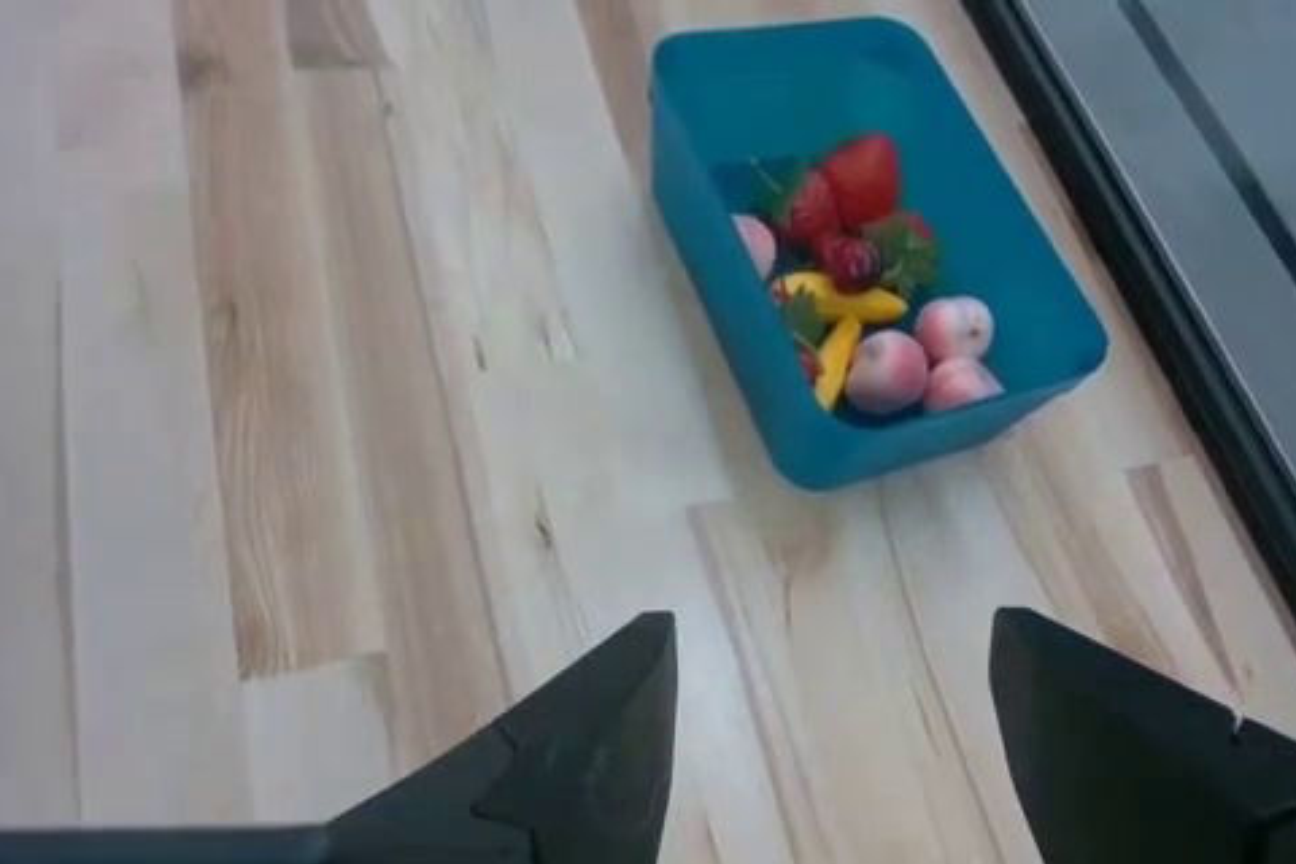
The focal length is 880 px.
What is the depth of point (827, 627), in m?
0.326
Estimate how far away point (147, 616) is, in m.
0.273
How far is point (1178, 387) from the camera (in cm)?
41.4
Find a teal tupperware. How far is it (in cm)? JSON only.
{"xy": [765, 93], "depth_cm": 38.2}
